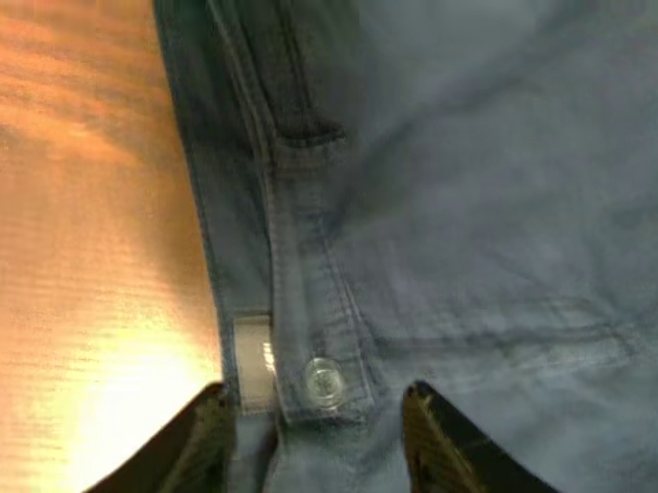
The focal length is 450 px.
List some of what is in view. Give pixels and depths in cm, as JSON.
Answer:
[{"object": "button", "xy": [322, 380], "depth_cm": 19.5}]

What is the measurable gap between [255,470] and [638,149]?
25.1cm

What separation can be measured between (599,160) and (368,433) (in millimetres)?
181

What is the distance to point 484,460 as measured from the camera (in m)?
0.06

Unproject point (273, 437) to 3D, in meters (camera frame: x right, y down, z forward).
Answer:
(-0.024, 0.082, 0.191)

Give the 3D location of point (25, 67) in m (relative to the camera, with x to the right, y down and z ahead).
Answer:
(-0.113, -0.067, 0.162)

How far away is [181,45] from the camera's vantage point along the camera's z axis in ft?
0.57

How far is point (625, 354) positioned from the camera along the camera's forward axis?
243 millimetres

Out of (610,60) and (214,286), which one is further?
(610,60)

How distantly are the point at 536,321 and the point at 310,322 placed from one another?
117mm

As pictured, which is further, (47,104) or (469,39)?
(469,39)

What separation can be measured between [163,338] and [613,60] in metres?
0.26

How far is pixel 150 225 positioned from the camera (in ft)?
0.58

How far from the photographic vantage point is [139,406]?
0.18 meters

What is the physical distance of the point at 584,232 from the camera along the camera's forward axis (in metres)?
0.23

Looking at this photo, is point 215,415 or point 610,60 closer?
point 215,415

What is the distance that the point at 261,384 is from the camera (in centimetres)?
18.9

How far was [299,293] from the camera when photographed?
0.630 feet
